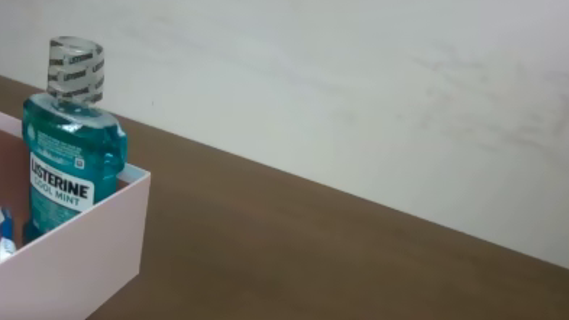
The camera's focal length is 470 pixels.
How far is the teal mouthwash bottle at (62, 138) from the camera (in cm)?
31.5
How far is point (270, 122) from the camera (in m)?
0.63
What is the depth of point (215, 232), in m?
0.47
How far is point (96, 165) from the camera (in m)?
0.30
